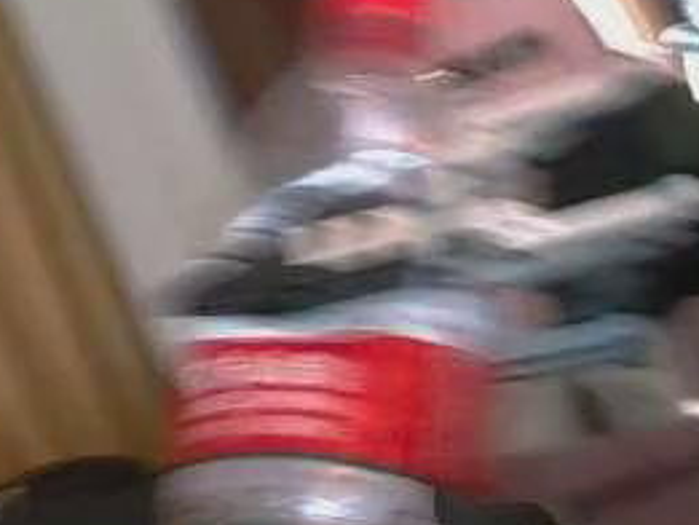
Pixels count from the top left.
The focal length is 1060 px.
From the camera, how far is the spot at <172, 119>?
6.7 feet
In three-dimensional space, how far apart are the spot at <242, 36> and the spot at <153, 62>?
0.6 feet
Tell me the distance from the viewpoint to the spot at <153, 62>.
6.6 feet
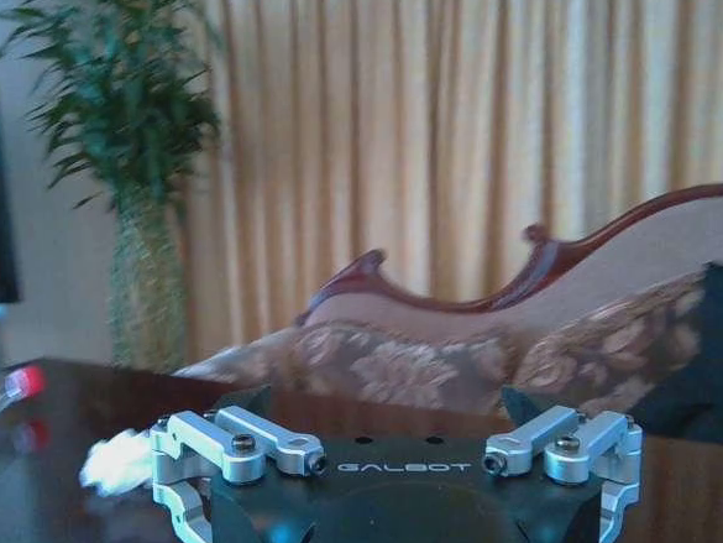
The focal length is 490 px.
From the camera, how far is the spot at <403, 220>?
7.5 feet
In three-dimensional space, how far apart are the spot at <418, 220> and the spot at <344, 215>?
1.3 feet
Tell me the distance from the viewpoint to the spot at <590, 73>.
6.2 feet
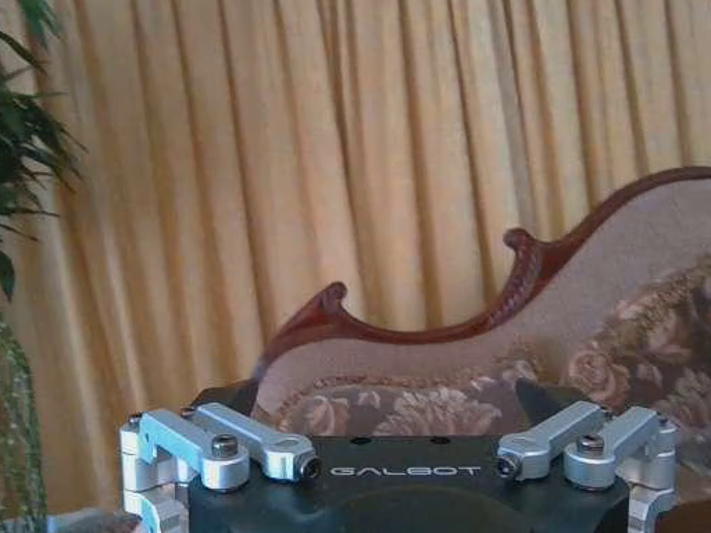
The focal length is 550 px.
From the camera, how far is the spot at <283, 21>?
6.7 feet
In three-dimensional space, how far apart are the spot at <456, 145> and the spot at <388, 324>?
2.4 feet
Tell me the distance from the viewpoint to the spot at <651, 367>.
4.3 feet
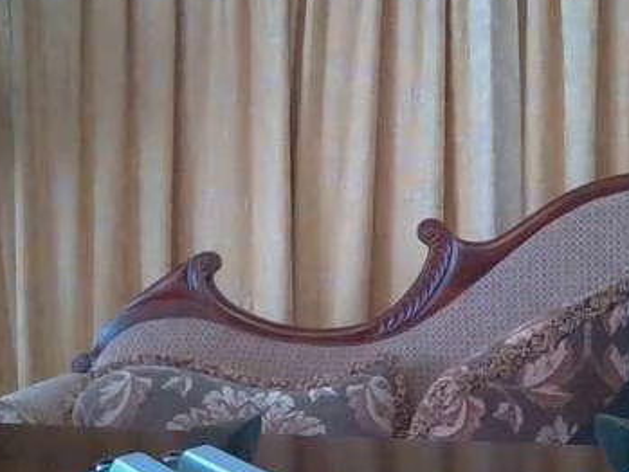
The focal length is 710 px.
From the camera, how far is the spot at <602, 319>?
4.2 feet
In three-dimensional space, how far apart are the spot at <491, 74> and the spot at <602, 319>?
3.3 feet
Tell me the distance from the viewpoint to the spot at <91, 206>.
7.9 feet
